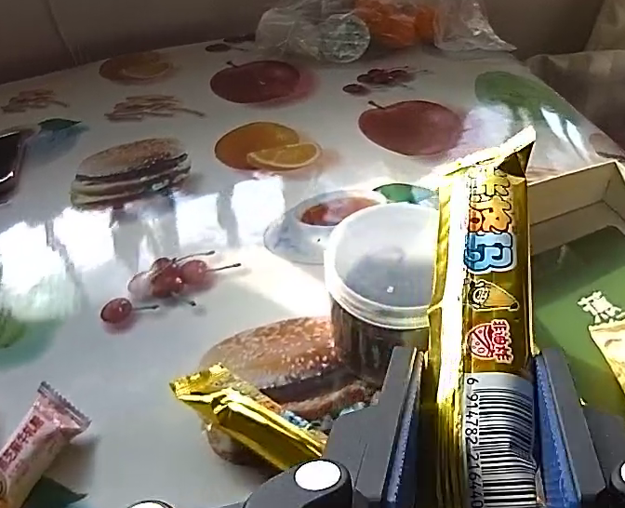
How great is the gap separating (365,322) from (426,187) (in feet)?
0.533

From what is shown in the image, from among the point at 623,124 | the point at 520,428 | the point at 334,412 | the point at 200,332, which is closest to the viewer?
the point at 520,428

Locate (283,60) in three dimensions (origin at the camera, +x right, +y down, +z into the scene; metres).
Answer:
(-0.034, -0.184, 0.532)

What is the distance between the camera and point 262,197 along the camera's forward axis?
379 mm

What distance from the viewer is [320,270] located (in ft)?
1.086

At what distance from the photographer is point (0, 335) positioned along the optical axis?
302 millimetres

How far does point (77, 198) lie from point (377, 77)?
282mm

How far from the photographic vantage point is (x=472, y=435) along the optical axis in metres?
0.101

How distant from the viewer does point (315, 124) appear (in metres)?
0.443

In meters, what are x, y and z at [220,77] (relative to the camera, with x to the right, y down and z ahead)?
(-0.090, -0.158, 0.510)

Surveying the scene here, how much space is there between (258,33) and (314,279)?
302 mm

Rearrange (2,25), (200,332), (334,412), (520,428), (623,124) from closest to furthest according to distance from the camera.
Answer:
(520,428) → (334,412) → (200,332) → (2,25) → (623,124)

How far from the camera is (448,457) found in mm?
101

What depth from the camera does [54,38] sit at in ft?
1.829

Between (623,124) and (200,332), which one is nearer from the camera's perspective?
(200,332)

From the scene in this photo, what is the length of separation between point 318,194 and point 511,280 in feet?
0.870

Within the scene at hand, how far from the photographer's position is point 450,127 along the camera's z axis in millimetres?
436

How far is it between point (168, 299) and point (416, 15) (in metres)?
0.357

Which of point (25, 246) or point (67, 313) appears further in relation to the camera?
point (25, 246)

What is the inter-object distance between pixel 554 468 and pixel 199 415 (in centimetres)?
21.1

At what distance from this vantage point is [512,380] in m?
0.105

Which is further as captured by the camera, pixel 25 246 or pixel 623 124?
pixel 623 124

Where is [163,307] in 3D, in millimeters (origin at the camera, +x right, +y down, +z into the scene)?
(-85, 30, 314)
